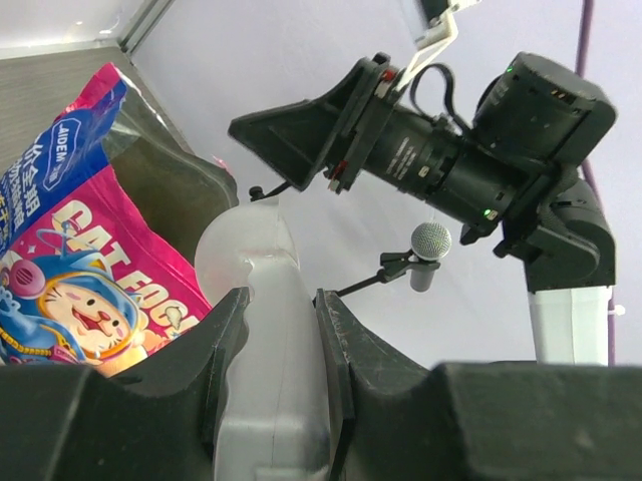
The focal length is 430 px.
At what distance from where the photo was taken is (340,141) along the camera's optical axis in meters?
0.309

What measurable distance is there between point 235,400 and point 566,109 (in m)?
0.270

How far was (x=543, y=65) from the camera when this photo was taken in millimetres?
278

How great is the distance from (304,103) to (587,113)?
179 millimetres

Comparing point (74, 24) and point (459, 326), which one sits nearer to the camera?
point (74, 24)

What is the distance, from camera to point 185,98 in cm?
84.3

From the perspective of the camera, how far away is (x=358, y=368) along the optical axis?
7.7cm

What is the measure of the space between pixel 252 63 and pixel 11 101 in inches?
15.21

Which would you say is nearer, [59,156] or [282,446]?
[282,446]

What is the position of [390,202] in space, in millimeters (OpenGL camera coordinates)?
(122, 67, -782)

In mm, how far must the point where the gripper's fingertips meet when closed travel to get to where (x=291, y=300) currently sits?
18

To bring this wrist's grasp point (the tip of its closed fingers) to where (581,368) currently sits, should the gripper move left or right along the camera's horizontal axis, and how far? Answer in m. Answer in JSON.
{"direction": "right", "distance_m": 0.036}

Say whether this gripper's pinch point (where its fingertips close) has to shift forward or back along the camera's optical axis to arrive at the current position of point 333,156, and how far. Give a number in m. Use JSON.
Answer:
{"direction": "forward", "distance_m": 0.169}

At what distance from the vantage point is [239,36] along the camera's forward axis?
0.753 meters

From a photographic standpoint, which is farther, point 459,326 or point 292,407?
point 459,326

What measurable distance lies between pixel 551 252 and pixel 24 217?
1.235ft

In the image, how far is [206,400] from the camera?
68 millimetres

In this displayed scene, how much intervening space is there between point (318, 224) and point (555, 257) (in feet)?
1.853

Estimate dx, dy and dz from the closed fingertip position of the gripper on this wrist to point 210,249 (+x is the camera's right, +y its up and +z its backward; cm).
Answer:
(-3.2, 1.5, -3.3)

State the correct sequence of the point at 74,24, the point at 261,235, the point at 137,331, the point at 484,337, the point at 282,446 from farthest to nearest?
the point at 484,337, the point at 74,24, the point at 137,331, the point at 261,235, the point at 282,446

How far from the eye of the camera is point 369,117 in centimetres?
29.7

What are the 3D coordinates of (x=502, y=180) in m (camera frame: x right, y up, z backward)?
(0.125, 0.042, -0.311)

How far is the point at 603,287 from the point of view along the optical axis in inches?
13.25

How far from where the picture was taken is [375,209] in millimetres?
799

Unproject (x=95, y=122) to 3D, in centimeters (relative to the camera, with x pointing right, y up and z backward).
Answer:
(-16.4, 8.6, -30.1)

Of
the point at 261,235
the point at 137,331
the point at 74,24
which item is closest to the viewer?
the point at 261,235

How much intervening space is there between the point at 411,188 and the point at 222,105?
0.599 meters
